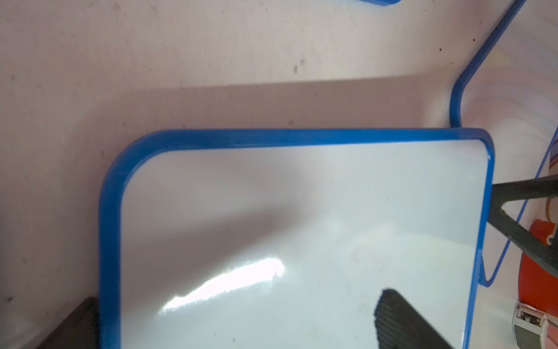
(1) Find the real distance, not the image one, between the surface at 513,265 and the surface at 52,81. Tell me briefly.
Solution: roughly 49.9 cm
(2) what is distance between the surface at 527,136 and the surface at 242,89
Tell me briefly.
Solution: Somewhere around 40.2 cm.
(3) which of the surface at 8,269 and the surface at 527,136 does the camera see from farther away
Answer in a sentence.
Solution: The surface at 527,136 lies farther out.
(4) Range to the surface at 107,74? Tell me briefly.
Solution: Looks like 8.2 cm.
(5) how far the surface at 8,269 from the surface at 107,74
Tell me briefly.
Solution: Around 5.7 cm.
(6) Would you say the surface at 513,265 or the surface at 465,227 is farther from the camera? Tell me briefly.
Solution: the surface at 513,265
